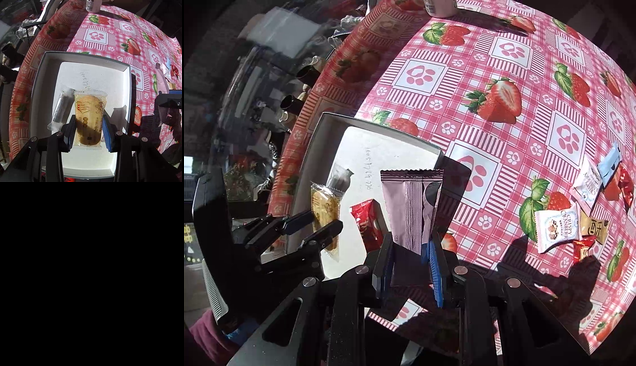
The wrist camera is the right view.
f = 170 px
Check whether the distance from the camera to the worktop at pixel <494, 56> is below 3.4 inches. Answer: No.
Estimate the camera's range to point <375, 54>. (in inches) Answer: 10.0 inches, roughly.
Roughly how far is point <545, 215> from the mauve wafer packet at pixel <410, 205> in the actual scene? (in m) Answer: Close to 0.192 meters.
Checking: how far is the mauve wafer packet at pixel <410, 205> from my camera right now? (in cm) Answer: That's 10.6 centimeters.
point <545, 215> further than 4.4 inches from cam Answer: Yes.
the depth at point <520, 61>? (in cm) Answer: That's 18.4 centimeters.
